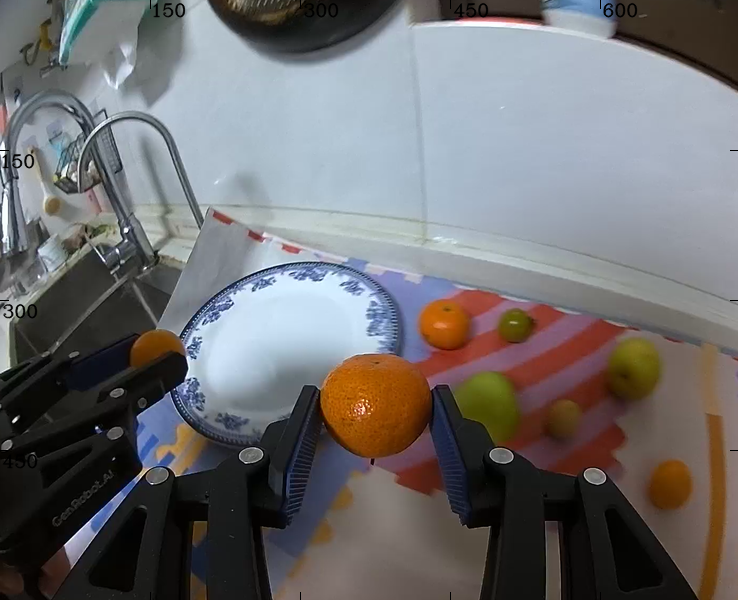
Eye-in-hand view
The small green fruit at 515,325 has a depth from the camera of 248 mm.
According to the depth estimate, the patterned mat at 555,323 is 259 mm from the camera.
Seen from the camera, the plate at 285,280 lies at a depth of 355 mm.
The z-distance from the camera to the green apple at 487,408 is 174 mm.
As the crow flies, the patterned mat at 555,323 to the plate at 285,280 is 280 mm.
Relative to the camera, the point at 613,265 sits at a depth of 230 mm.
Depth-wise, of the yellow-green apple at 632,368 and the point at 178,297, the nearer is the yellow-green apple at 632,368.
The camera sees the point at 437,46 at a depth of 190 mm.
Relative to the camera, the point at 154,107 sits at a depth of 370 mm.
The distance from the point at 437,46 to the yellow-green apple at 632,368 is 280 mm.
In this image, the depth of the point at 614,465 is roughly 158 mm.
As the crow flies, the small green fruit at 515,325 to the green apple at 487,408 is 99 mm.
